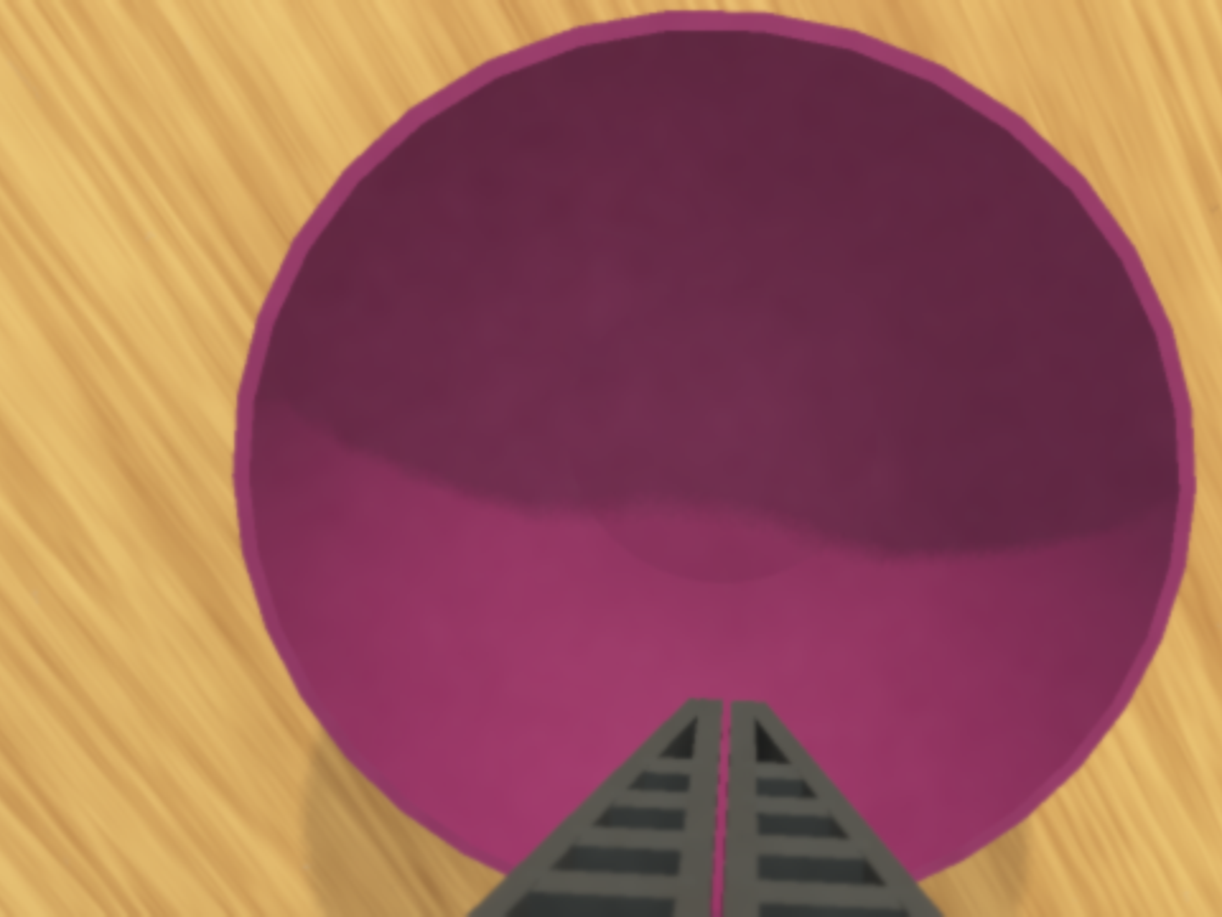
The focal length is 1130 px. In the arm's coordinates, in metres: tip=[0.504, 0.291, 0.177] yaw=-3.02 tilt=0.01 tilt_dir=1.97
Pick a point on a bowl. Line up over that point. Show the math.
Bowl: at (714, 436)
Spot straight below the gripper: (740, 404)
Gap right in the picture ≈ -0.006 m
Gap up in the picture ≈ -0.007 m
Picture right, in the arm's axes = (cos(yaw), sin(yaw)) = (cos(-3.02), sin(-3.02)) = (-0.993, -0.121)
Picture up, in the arm's axes = (-sin(yaw), cos(yaw)) = (0.121, -0.993)
Move = gap right × picture right + gap up × picture up = -0.006 × (-0.993, -0.121) + (-0.007) × (0.121, -0.993) = (0.005, 0.008) m
Goal = tip + move = (0.504, 0.291) + (0.005, 0.008) = (0.509, 0.299) m
Length of the move = √(0.005² + 0.008²) = 0.009 m
Lined up already (within 0.02 m)? 0.009 < 0.02, so yes
